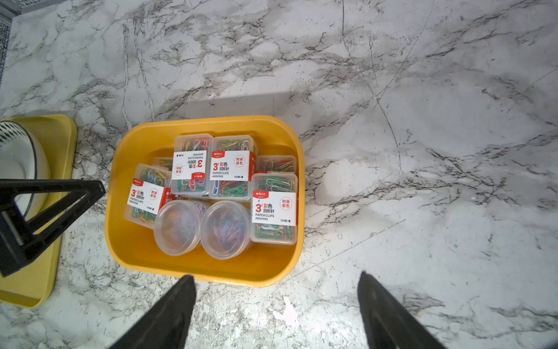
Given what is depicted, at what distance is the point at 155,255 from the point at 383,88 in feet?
1.147

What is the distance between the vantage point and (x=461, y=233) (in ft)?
0.742

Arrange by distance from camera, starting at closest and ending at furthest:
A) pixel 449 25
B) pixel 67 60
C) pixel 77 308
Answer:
pixel 449 25 < pixel 77 308 < pixel 67 60

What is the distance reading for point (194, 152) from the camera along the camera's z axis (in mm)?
249

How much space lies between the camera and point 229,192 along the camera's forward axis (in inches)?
9.38

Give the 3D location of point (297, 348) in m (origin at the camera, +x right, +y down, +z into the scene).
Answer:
(0.022, 0.193, 0.249)

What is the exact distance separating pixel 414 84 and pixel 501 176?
5.17 inches

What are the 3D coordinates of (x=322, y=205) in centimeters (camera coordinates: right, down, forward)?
(5.5, 3.6, 26.2)

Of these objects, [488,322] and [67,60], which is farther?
[67,60]

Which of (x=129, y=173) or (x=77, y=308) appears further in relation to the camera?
(x=77, y=308)

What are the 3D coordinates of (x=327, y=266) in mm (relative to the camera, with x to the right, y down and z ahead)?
(59, 104, 252)

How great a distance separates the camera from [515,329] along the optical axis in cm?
20.8

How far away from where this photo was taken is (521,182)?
22.0 cm

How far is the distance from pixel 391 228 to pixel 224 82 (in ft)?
0.970

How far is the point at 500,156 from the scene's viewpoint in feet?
0.743

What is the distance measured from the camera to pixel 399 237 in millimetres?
239

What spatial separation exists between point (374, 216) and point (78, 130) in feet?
1.681

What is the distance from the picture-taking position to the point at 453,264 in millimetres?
225

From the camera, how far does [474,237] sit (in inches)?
8.79

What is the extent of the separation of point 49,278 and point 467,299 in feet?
1.898

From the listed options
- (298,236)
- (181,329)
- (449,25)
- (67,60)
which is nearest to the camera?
(181,329)

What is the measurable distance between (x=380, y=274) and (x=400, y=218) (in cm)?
6.5

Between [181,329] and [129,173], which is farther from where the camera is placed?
[129,173]
